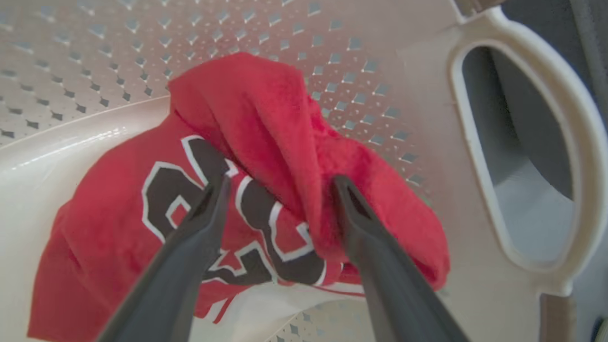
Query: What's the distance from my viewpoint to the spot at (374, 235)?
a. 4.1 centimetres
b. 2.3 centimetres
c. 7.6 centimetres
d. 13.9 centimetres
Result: c
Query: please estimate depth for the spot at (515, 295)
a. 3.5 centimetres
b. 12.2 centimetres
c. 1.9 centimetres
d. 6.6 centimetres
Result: b
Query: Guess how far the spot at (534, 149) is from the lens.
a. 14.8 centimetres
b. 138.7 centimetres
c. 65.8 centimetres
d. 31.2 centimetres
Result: d
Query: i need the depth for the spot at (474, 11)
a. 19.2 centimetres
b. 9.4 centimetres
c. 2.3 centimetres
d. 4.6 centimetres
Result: b
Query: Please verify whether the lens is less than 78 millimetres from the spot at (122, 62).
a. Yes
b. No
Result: b
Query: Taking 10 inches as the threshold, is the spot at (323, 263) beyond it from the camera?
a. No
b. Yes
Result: a
